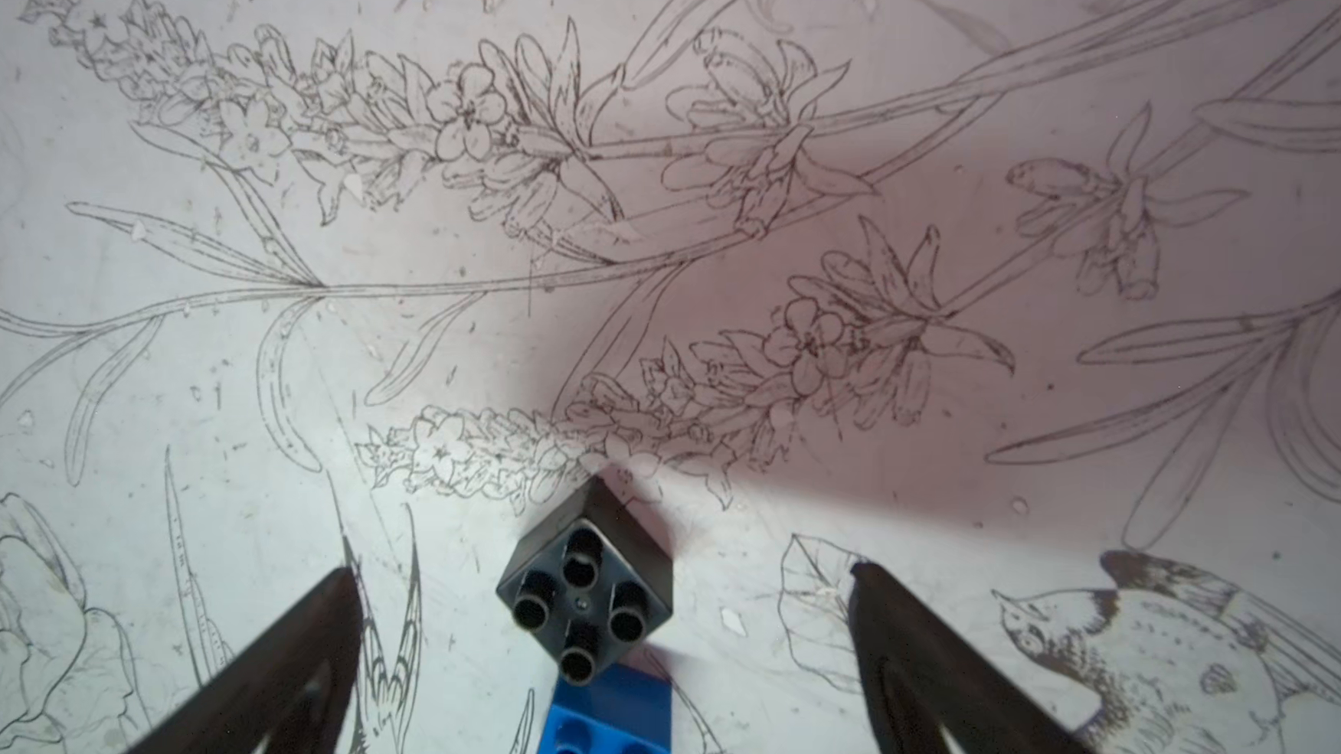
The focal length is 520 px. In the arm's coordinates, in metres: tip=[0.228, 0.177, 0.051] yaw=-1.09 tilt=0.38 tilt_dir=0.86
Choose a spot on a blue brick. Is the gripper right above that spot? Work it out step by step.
Blue brick: at (609, 729)
Spot straight below the gripper: (631, 485)
Error right in the image ≈ -0.002 m
Error up in the image ≈ -0.052 m
Image right, in the arm's axes = (cos(yaw), sin(yaw)) = (cos(-1.09), sin(-1.09)) = (0.462, -0.887)
Image up, in the arm's axes = (-sin(yaw), cos(yaw)) = (0.887, 0.462)
Move = error right × image right + error up × image up = -0.002 × (0.462, -0.887) + (-0.052) × (0.887, 0.462) = (-0.047, -0.022) m
Target = tip + move = (0.228, 0.177) + (-0.047, -0.022) = (0.181, 0.155) m
Distance to move = √((-0.047)² + (-0.022)²) = 0.052 m
Lined up (within 0.02 m)? 0.052 ≥ 0.02, so no
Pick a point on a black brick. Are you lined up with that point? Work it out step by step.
Black brick: at (585, 602)
Spot straight below the gripper: (631, 485)
Error right in the image ≈ -0.009 m
Error up in the image ≈ -0.019 m
Image right, in the arm's axes = (cos(yaw), sin(yaw)) = (cos(-1.09), sin(-1.09)) = (0.462, -0.887)
Image up, in the arm's axes = (-sin(yaw), cos(yaw)) = (0.887, 0.462)
Move = error right × image right + error up × image up = -0.009 × (0.462, -0.887) + (-0.019) × (0.887, 0.462) = (-0.021, -0.001) m
Target = tip + move = (0.228, 0.177) + (-0.021, -0.001) = (0.207, 0.176) m
Distance to move = √((-0.021)² + (-0.001)²) = 0.021 m
Lined up (within 0.02 m)? 0.021 ≥ 0.02, so no
